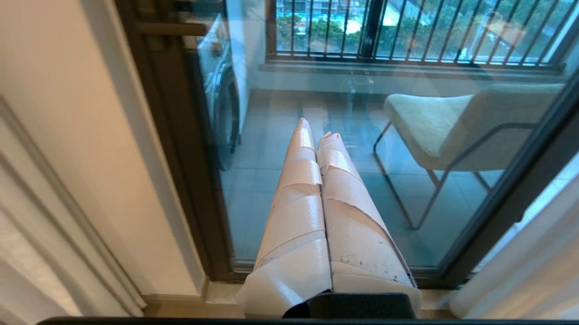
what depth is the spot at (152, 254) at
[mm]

Its depth is about 869 millimeters.

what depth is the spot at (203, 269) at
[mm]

Its depth is about 1093 millimeters.

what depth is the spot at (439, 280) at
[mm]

Its depth is about 1122 millimeters.

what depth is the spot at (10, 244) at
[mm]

Its depth is about 503 millimeters.

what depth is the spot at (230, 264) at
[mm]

Its depth is about 1121 millimeters.

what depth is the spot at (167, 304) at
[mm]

Its depth is about 1103 millimeters.

